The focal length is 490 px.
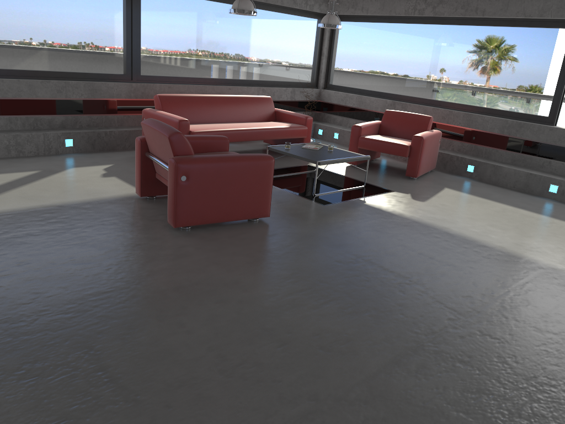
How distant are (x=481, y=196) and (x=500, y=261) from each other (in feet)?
8.10

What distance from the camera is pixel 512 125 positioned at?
765cm

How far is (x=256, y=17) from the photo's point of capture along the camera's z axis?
8.98m

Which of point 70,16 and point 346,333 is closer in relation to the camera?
point 346,333

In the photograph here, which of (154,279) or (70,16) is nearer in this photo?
(154,279)

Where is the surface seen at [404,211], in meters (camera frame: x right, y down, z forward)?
(1.43, -0.01, 5.76)

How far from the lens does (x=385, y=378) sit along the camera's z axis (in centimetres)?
268

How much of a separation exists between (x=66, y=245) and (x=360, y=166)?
16.7 ft

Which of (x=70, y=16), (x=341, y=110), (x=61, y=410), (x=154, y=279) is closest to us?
(x=61, y=410)

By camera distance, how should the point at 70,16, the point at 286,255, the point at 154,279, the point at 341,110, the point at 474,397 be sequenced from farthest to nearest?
the point at 341,110 > the point at 70,16 > the point at 286,255 > the point at 154,279 > the point at 474,397

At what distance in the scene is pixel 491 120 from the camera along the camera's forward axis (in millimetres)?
7871

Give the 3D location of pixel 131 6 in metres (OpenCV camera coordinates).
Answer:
(-2.27, -3.08, 7.33)

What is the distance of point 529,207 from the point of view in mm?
6469

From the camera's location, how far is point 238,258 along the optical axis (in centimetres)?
402

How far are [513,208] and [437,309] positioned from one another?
3467mm

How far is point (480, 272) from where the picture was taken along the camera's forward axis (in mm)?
4213

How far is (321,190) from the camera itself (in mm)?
6294

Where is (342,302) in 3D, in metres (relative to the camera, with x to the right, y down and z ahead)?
(0.42, 0.64, 3.47)

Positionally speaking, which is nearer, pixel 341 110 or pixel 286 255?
pixel 286 255

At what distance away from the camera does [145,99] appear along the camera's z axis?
7807 mm

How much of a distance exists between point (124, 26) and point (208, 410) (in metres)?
6.63

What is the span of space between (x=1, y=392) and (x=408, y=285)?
2786 millimetres

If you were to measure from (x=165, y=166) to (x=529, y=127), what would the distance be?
5.72 meters
